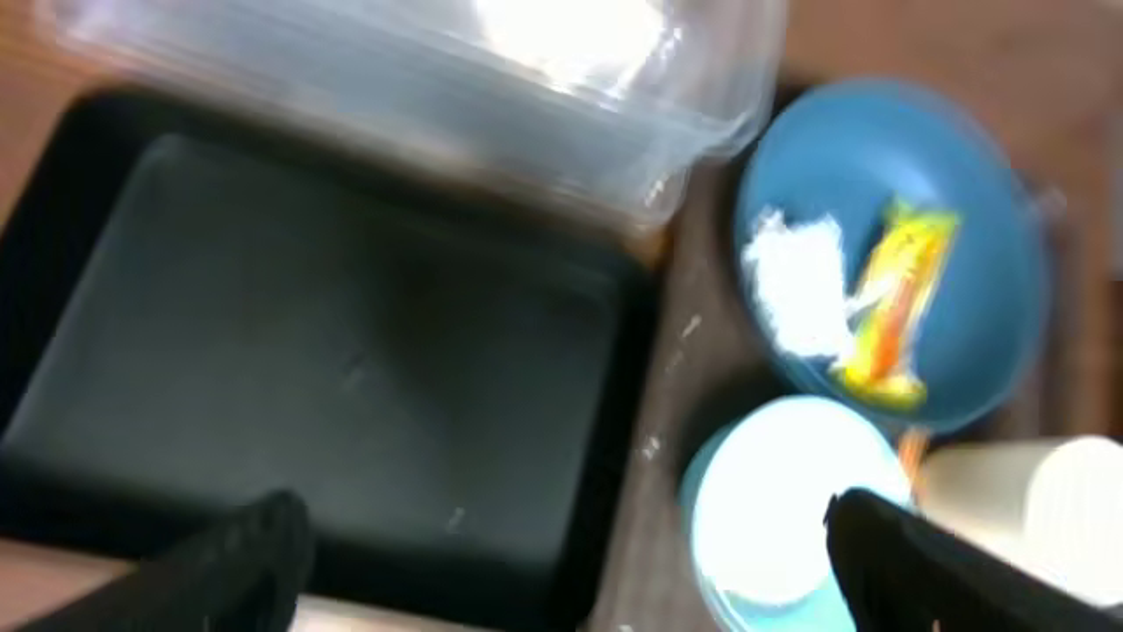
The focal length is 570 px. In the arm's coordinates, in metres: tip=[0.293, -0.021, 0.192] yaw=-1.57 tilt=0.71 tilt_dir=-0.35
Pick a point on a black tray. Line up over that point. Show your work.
Black tray: at (318, 353)
Going straight down, the gripper lands at: (448, 463)
Gap right in the image ≈ -0.064 m
Gap up in the image ≈ 0.051 m
Image right, in the arm's axes = (cos(yaw), sin(yaw)) = (cos(-1.57), sin(-1.57)) = (0.001, -1.000)
Image up, in the arm's axes = (-sin(yaw), cos(yaw)) = (1.000, 0.001)
Move = gap right × image right + gap up × image up = -0.064 × (0.001, -1.000) + 0.051 × (1.000, 0.001) = (0.051, 0.064) m
New position = tip + move = (0.293, -0.021) + (0.051, 0.064) = (0.344, 0.043) m
Length of the move = √(0.051² + 0.064²) = 0.082 m
Lined up already (within 0.02 m)? 0.082 ≥ 0.02, so no
